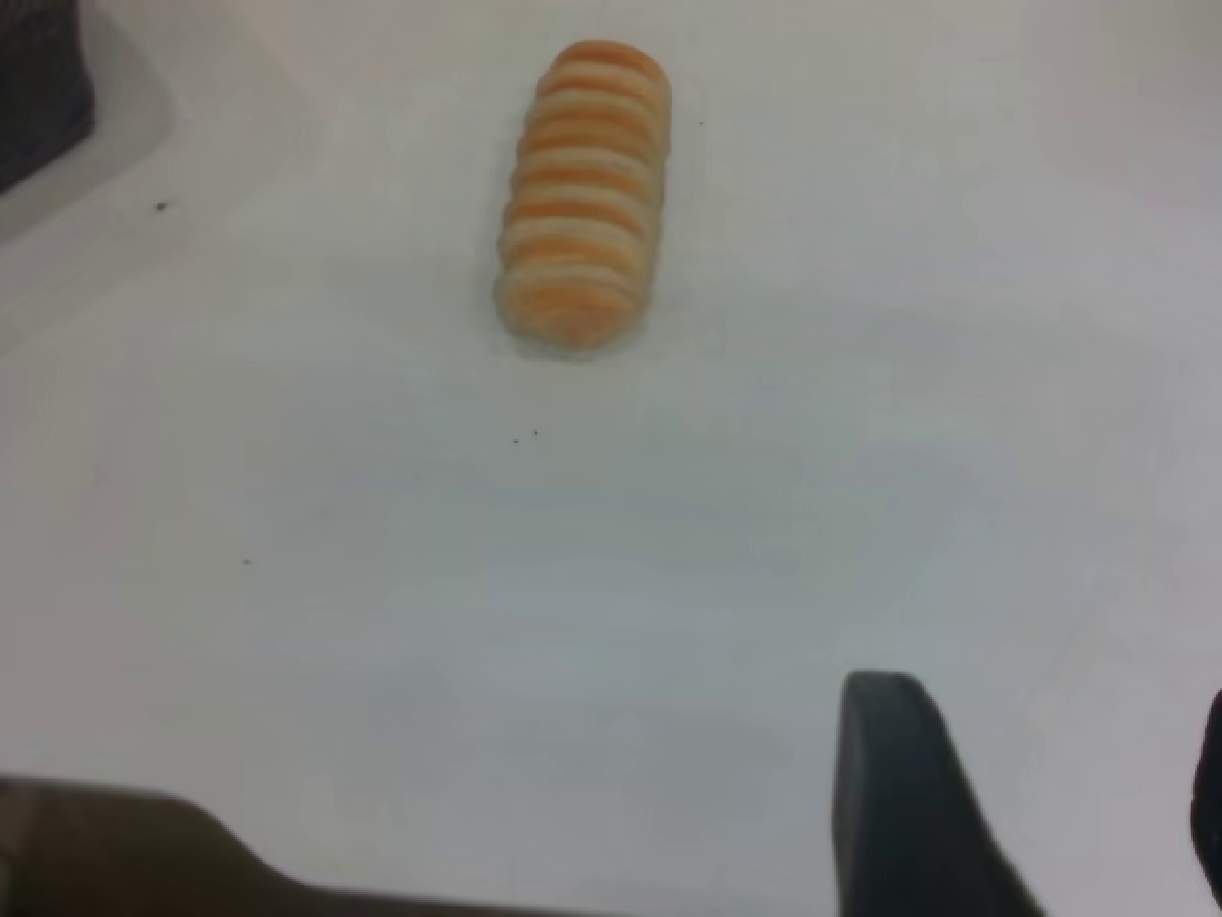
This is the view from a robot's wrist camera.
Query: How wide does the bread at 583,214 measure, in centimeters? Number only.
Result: 6.3
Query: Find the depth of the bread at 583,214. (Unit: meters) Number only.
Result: 0.465
